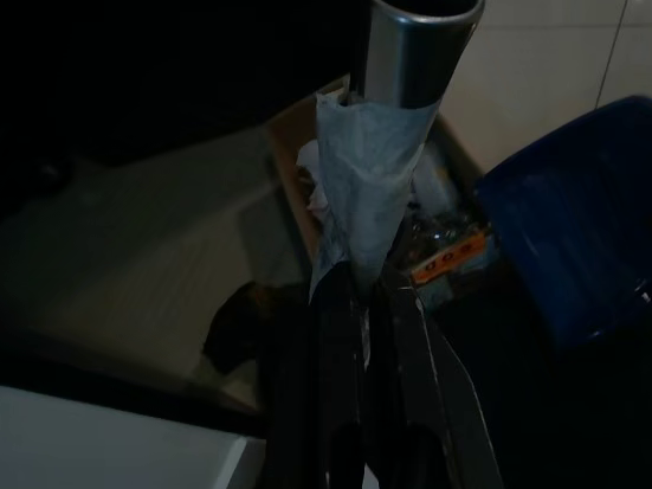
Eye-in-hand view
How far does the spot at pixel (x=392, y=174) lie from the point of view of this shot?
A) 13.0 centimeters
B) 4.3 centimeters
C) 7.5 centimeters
C) 7.5 centimeters
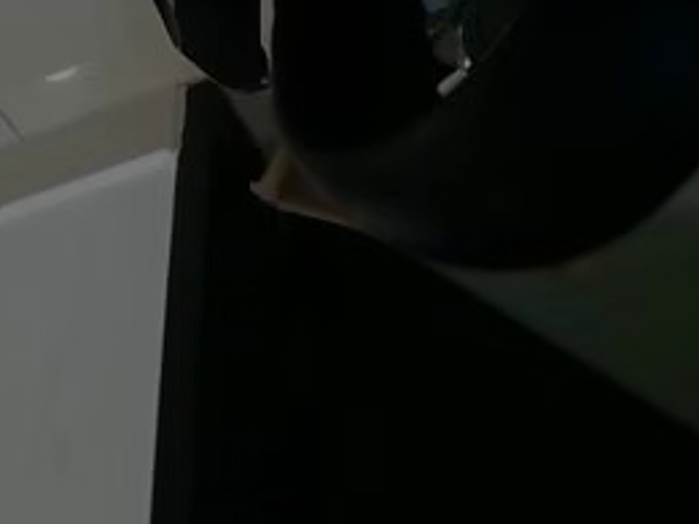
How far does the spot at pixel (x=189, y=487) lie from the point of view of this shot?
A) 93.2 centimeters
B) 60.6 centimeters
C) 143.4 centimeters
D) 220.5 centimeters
B) 60.6 centimeters
